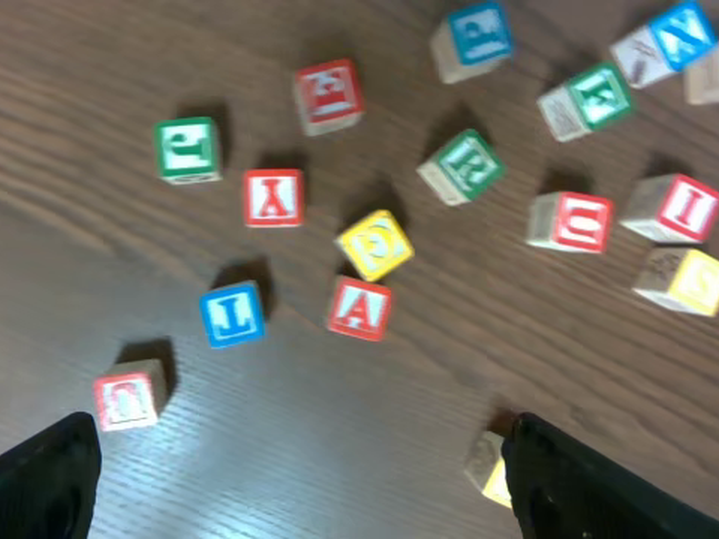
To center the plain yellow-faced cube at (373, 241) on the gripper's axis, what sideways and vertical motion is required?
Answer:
4.1 cm to the right, then 3.1 cm down
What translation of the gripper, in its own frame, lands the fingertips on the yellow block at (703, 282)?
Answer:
23.1 cm to the right, then 5.5 cm down, then 17.3 cm forward
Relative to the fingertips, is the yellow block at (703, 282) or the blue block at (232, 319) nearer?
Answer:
blue block
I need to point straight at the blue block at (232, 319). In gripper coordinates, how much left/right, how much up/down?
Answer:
3.5 cm to the left, then 6.9 cm down
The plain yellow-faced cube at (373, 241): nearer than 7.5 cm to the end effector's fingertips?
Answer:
No
